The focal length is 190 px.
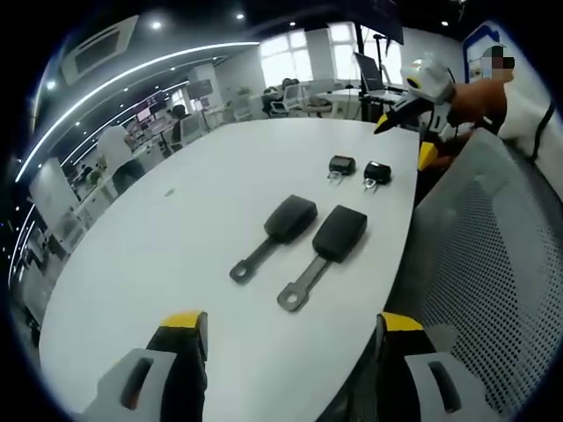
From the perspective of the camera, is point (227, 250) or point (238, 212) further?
point (238, 212)

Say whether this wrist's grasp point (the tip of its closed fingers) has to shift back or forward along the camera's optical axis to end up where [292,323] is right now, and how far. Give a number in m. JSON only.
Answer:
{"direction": "forward", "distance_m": 0.064}

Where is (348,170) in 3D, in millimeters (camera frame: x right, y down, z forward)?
(122, -107, 358)

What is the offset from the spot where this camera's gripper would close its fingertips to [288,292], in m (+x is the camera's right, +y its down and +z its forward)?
(-0.004, 0.021, 0.089)

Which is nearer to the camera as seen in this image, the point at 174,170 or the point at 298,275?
the point at 298,275

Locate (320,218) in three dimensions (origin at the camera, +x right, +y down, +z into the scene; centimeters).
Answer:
(4.9, -0.7, 28.5)

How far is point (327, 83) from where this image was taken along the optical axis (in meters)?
3.266

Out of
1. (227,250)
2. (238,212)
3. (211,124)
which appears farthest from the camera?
(211,124)

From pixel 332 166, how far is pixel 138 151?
8.222ft

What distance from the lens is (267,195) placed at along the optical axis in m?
0.348

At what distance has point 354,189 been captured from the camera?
1.060ft

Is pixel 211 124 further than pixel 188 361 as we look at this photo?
Yes

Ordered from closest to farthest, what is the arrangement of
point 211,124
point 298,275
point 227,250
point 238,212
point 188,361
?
point 188,361
point 298,275
point 227,250
point 238,212
point 211,124

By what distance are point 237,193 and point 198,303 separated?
23.3 cm

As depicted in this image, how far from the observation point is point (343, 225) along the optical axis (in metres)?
0.233

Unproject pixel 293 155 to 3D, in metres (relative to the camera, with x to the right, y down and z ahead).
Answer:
(0.011, -0.176, 0.460)

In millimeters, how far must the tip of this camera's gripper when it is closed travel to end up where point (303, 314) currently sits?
81

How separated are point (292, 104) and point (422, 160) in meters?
3.208

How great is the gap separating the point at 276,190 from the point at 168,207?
274 mm

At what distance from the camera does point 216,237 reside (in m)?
0.288

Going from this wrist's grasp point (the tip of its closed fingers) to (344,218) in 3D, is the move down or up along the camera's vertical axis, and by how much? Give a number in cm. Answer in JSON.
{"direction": "up", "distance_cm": 6.5}

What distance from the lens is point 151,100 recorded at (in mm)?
2480

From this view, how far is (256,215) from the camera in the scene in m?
0.312

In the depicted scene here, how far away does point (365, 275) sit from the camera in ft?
0.673

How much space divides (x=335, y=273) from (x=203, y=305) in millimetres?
172

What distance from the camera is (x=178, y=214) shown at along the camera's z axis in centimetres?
35.8

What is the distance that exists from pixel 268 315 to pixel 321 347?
0.069 m
